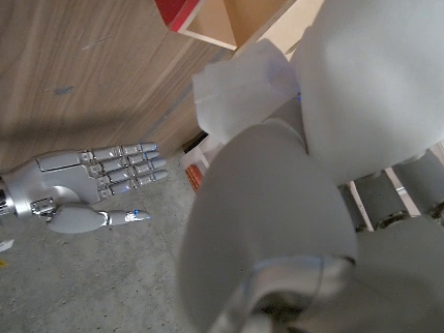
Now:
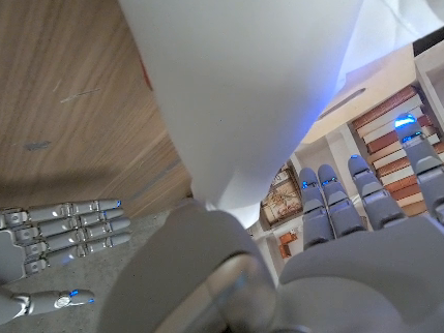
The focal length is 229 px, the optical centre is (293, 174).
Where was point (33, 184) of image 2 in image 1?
[58, 128]
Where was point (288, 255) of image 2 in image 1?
hidden
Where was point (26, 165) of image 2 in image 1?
[54, 110]
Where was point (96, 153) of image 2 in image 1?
[107, 98]
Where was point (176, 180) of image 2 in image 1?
[174, 126]
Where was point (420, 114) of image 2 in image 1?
hidden
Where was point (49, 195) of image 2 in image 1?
[70, 138]
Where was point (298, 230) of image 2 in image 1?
hidden
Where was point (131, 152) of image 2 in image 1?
[135, 97]
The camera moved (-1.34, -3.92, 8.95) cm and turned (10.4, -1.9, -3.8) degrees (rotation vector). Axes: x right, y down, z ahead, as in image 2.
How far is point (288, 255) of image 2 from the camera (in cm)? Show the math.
In image 1: hidden, so can't triangulate
Depth ≈ 62.2 cm
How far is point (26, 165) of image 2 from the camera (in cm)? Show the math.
In image 1: (54, 110)
Lens distortion: small, but non-square pixels can throw off triangulation
Depth ≈ 29.7 cm
